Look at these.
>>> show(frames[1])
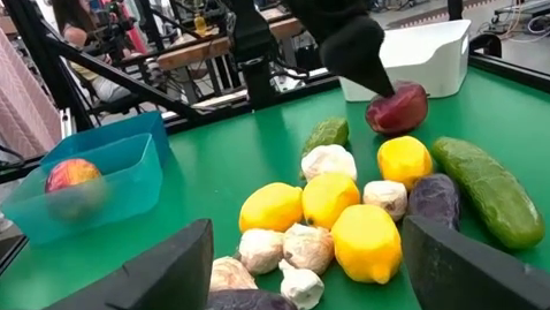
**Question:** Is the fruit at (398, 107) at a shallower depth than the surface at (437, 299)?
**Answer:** nope

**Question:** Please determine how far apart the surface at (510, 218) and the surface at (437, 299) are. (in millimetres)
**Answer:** 233 millimetres

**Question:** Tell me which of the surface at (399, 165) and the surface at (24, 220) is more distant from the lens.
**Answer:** the surface at (24, 220)

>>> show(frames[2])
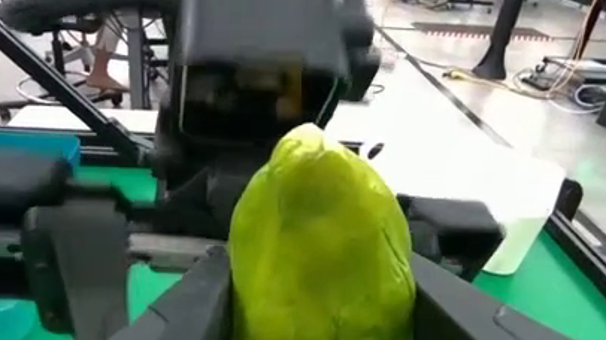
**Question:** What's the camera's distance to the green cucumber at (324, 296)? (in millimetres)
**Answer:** 83 millimetres

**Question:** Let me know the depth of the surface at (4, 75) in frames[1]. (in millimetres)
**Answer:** 2937 millimetres

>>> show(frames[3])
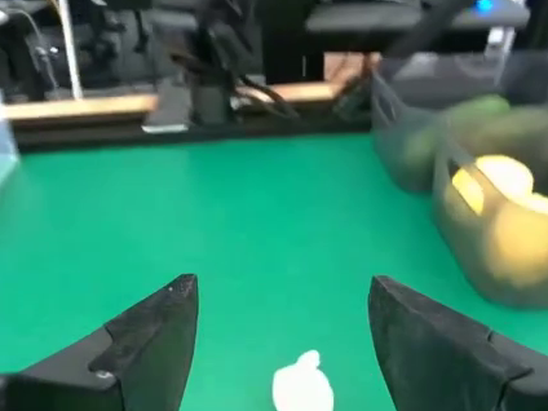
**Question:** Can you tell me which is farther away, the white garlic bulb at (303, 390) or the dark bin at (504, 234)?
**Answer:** the dark bin

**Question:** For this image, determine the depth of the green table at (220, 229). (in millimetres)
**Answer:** 353 millimetres

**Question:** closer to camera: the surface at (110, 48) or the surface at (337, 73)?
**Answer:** the surface at (337, 73)

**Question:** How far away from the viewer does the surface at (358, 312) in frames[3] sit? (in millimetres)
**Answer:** 278 millimetres

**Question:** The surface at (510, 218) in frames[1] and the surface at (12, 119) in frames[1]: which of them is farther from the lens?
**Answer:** the surface at (12, 119) in frames[1]

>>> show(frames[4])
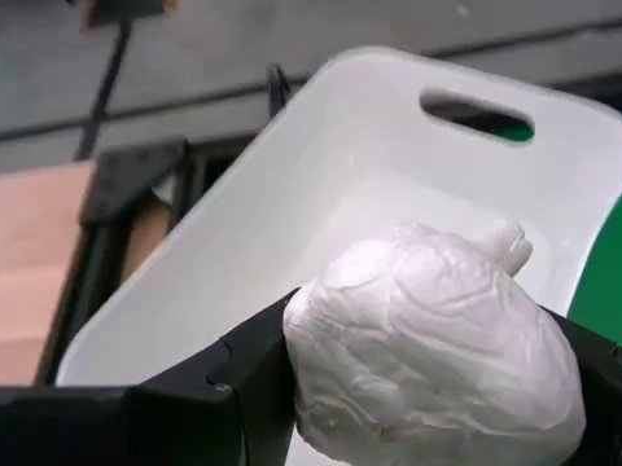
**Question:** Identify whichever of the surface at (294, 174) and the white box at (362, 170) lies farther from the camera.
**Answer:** the white box at (362, 170)

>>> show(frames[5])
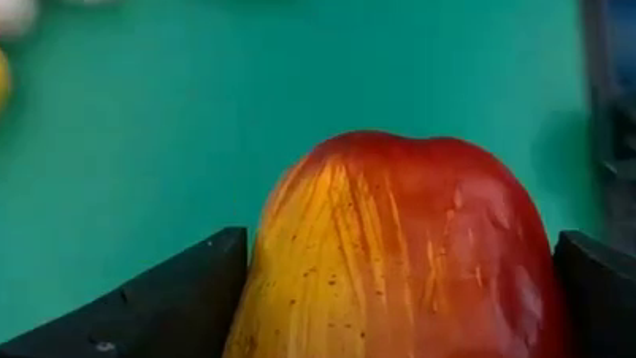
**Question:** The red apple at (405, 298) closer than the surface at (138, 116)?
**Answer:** yep

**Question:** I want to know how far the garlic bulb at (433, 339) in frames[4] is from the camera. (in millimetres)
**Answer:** 68 millimetres

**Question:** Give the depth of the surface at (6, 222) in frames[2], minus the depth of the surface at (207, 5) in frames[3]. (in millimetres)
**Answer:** -262 millimetres

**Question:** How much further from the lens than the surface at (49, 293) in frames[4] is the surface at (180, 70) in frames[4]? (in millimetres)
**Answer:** 1577 millimetres

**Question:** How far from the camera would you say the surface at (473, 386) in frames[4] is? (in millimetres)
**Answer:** 66 millimetres

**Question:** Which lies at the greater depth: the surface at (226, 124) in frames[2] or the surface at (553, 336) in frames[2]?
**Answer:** the surface at (226, 124) in frames[2]

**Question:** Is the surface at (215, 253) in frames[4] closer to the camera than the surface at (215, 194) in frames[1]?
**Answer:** yep

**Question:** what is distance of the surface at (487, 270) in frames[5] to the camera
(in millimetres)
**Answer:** 85 millimetres

